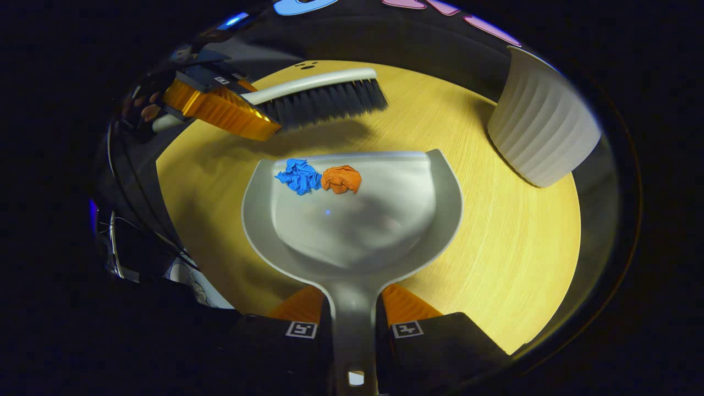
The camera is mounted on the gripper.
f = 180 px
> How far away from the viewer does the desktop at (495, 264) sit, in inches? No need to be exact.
5 in.
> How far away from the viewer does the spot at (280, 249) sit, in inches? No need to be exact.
6 in.
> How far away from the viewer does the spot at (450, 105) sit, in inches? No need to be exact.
10 in.
